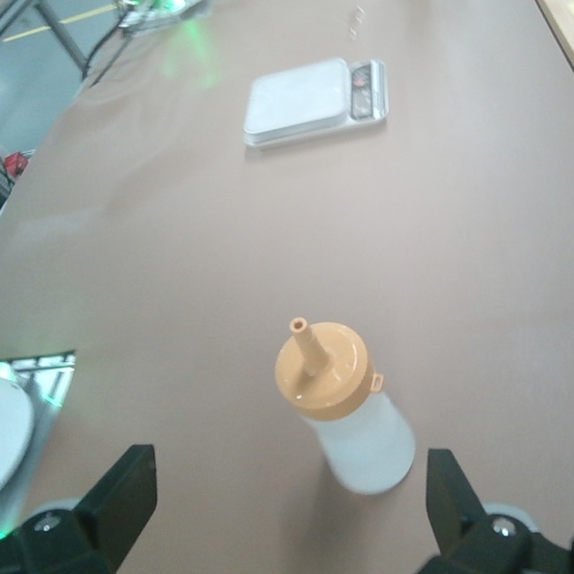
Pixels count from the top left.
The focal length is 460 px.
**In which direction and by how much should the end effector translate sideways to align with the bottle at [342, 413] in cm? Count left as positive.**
-2.1

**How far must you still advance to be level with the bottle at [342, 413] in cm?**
8.3

